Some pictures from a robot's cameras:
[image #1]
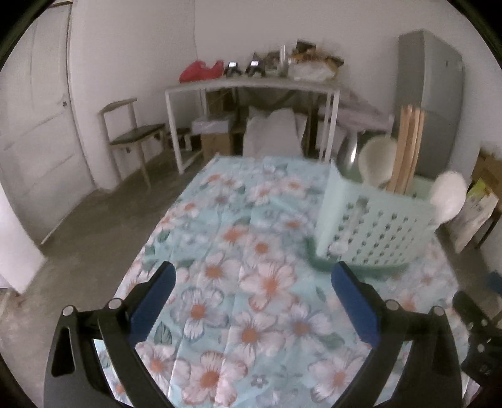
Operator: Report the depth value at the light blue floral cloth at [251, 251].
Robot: 10.1 in
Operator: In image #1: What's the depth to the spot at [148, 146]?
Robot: 65.1 in
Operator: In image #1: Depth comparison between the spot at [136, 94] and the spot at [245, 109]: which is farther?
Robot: The spot at [245, 109]
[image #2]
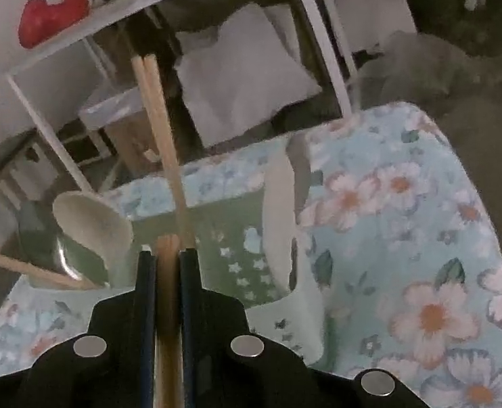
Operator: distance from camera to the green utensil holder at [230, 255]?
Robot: 11.0 in
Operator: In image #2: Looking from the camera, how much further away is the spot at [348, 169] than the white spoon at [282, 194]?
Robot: 8.7 in
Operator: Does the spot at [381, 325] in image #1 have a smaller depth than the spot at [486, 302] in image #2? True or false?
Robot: True
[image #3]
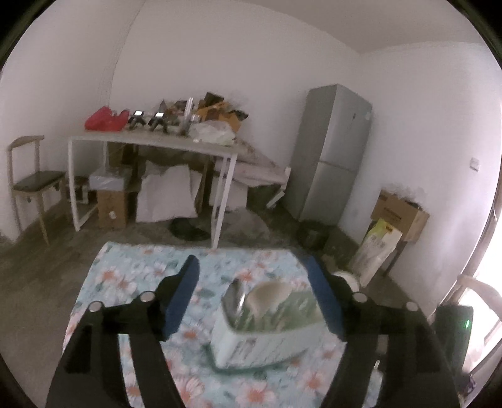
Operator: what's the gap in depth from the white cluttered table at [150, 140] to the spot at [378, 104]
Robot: 31.7 in
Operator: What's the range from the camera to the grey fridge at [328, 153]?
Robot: 72.0 in
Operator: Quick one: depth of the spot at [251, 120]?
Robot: 81.3 in
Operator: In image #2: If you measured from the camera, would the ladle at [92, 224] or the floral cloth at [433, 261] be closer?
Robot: The ladle
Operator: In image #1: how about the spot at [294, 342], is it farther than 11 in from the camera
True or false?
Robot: False
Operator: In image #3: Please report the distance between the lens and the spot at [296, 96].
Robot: 80.9 in
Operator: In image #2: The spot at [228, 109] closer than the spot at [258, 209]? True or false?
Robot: False
